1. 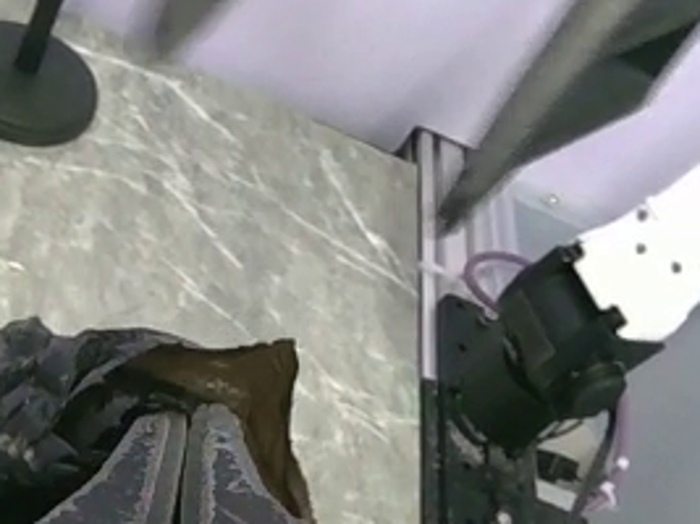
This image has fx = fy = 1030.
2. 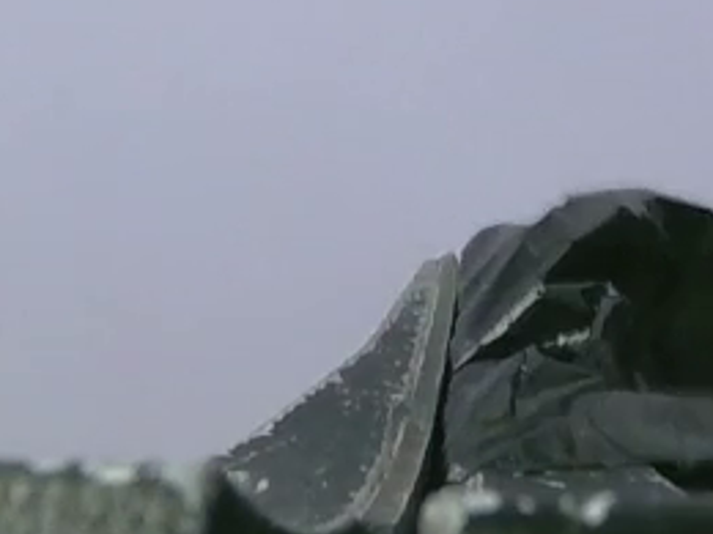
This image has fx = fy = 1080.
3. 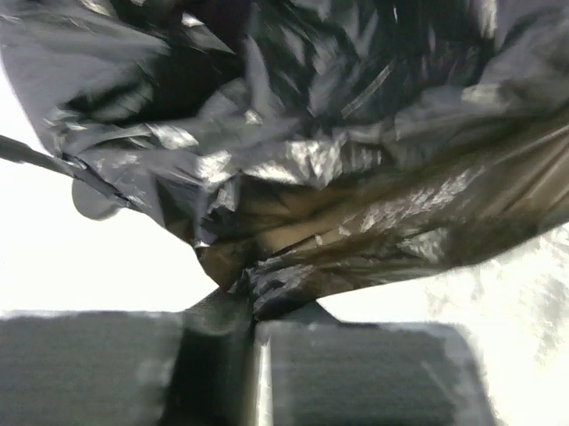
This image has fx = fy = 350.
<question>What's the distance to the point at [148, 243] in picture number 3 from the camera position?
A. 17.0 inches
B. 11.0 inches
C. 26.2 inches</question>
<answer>A</answer>
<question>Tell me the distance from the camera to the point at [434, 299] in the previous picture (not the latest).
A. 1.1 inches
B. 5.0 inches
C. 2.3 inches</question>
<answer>B</answer>
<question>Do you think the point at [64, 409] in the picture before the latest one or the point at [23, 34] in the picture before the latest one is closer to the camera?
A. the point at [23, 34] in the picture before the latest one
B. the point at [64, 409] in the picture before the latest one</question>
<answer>A</answer>
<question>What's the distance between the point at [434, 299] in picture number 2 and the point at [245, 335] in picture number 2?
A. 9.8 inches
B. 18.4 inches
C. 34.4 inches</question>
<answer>B</answer>
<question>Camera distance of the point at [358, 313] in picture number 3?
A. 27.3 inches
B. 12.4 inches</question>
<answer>B</answer>
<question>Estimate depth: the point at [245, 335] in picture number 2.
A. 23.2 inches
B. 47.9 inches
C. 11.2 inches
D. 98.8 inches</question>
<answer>A</answer>
